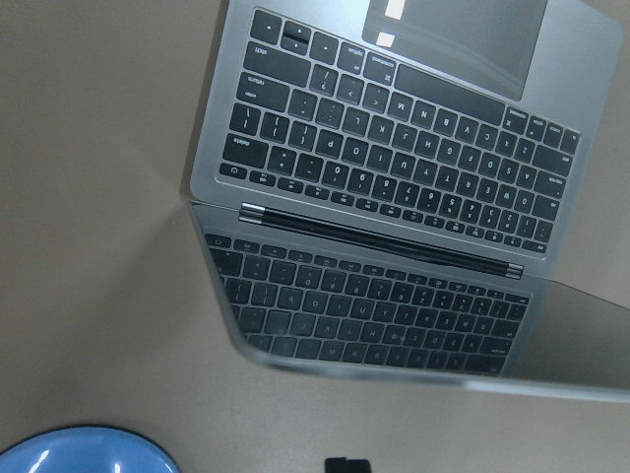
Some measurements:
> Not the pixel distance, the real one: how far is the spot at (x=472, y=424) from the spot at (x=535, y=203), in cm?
The distance is about 19.6 cm.
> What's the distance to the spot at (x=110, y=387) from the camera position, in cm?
Maybe 29.1 cm.
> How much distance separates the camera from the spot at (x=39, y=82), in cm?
Estimated at 25.0 cm.
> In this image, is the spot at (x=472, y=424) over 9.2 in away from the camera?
yes
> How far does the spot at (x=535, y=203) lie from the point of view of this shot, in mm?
It's roughly 366 mm from the lens.
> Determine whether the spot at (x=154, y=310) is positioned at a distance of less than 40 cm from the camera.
yes
